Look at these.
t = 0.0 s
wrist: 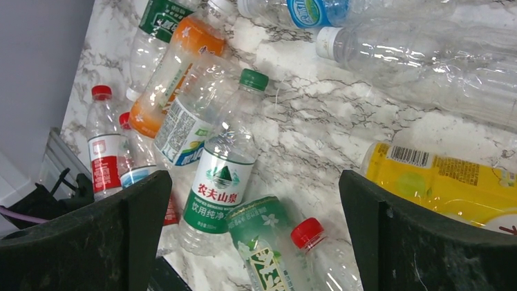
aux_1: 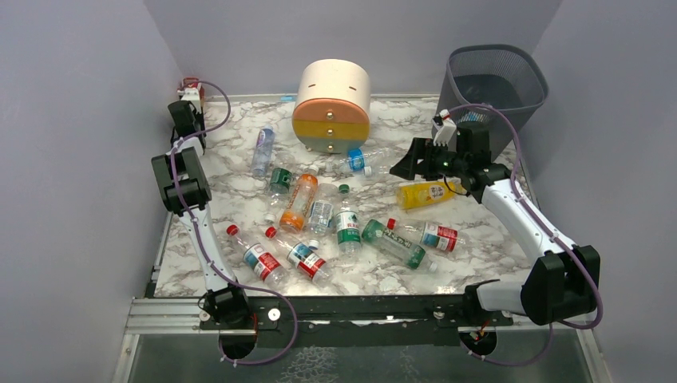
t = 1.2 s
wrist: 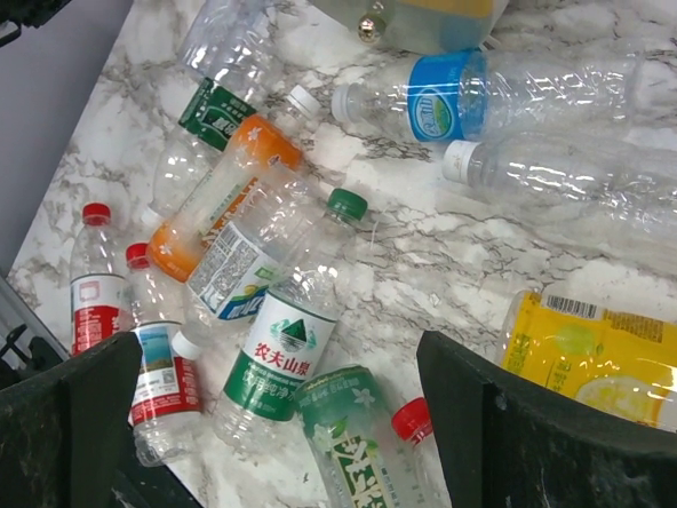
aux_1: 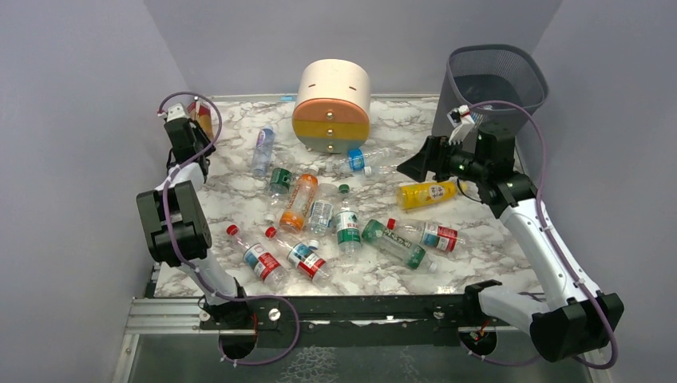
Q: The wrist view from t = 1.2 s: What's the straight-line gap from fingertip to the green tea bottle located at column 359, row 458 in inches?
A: About 8.5 in.
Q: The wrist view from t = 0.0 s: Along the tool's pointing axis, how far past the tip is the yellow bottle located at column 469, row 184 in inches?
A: Estimated 0.8 in.
